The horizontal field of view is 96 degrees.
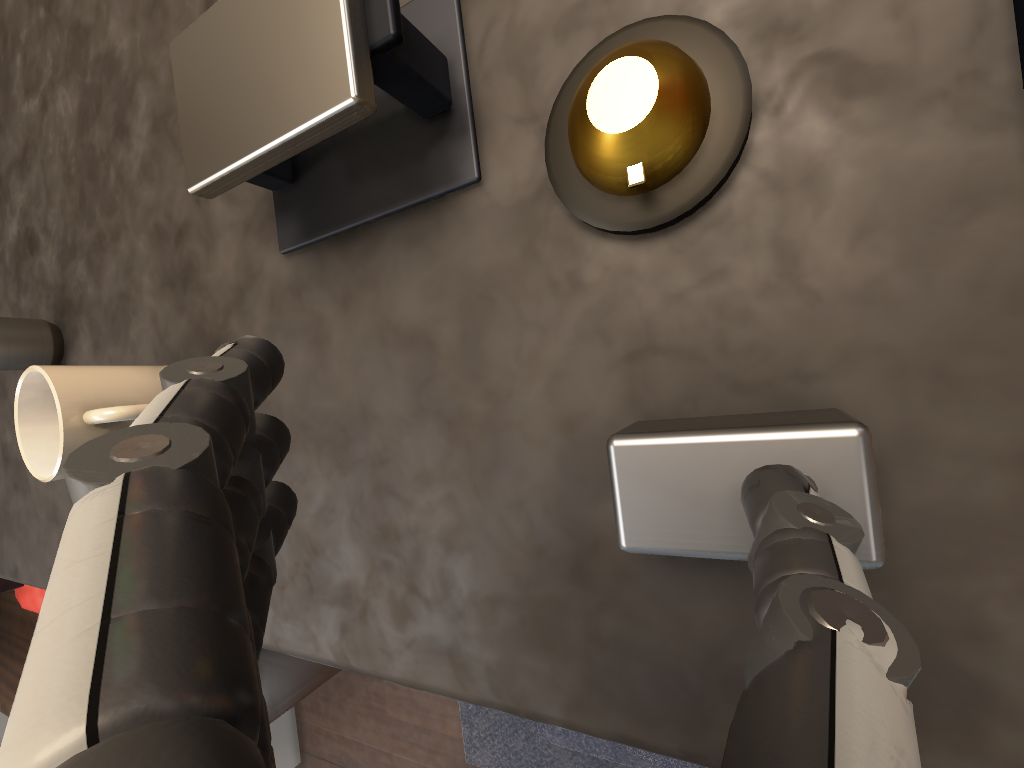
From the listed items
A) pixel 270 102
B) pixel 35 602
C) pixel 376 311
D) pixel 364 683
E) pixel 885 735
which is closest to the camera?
pixel 885 735

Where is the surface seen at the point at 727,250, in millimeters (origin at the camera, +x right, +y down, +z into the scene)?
(98, -61, 209)

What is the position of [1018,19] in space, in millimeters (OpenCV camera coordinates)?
(177, -127, 160)

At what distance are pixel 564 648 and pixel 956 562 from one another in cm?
18.2

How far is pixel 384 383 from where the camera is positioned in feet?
1.019

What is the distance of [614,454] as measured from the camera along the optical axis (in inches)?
7.39

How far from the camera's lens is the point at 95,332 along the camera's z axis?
50.5cm

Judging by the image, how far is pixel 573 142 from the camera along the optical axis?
21.2 cm

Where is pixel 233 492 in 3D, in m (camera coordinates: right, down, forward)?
(-0.060, 0.023, 0.098)

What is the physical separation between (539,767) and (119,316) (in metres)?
1.523

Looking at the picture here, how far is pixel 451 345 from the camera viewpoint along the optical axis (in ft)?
0.928

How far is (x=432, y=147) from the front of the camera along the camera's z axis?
0.275 metres

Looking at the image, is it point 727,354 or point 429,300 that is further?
point 429,300

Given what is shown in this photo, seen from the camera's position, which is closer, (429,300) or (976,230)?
(976,230)

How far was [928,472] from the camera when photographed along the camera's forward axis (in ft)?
0.591

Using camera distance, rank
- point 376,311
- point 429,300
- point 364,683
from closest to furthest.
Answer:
point 429,300 → point 376,311 → point 364,683

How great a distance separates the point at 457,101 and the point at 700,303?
18.1cm

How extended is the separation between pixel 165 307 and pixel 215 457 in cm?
46.0

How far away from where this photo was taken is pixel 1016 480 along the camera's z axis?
0.553 feet

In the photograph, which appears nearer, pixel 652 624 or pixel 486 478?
pixel 652 624

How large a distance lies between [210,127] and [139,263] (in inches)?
11.16

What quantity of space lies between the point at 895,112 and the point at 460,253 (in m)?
0.207

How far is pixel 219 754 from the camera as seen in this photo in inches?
1.42
